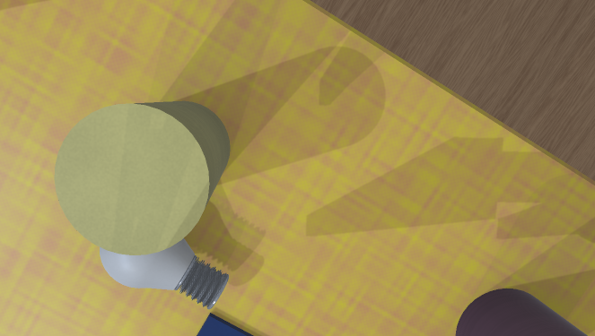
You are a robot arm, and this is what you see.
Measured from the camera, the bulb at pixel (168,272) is 189 mm away.
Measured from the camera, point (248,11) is 204 mm away.
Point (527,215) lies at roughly 225 mm from the camera.
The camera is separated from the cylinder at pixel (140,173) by 124 mm.
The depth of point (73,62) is 201 mm.
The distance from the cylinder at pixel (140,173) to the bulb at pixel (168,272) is 77 mm.
